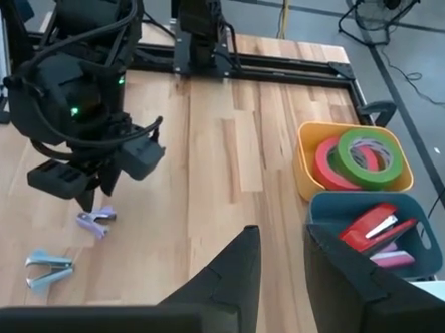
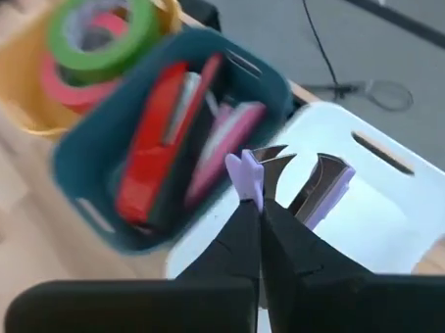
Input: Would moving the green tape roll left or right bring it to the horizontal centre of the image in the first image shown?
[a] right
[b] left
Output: [b] left
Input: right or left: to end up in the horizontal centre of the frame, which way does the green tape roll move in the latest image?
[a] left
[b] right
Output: [b] right
